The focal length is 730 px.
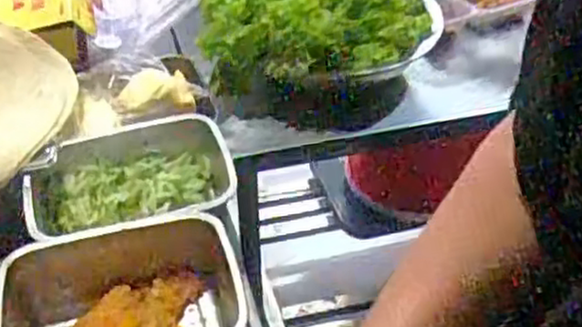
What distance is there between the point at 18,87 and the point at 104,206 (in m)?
0.162

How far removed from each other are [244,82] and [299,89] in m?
0.062

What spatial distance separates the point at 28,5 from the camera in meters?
0.848

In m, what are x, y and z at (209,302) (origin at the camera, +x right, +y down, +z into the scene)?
(-0.071, 0.120, 0.634)

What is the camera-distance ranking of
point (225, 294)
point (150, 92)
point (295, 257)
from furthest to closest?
1. point (295, 257)
2. point (150, 92)
3. point (225, 294)

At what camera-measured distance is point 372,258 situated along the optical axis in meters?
1.754

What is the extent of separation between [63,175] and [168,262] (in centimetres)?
14.3

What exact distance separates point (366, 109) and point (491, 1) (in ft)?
0.938

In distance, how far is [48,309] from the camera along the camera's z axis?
62.3 cm

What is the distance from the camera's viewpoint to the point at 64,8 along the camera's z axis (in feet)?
2.678

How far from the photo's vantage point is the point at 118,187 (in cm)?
69.4

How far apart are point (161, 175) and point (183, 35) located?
0.791 feet

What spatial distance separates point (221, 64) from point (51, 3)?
21.5 cm

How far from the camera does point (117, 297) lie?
60.2 centimetres

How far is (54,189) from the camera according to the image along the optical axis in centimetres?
68.4

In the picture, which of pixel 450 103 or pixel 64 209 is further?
pixel 450 103

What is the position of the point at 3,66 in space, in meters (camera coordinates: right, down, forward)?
(-0.308, -0.103, 0.746)

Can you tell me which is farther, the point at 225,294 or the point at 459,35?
the point at 459,35

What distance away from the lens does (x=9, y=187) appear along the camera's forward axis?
642 millimetres

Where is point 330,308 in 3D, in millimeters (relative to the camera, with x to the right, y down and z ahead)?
(70, 269, 1414)

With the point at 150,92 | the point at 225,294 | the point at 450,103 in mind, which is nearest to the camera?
the point at 225,294

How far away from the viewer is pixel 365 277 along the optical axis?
174.4 centimetres

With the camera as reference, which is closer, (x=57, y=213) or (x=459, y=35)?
(x=57, y=213)
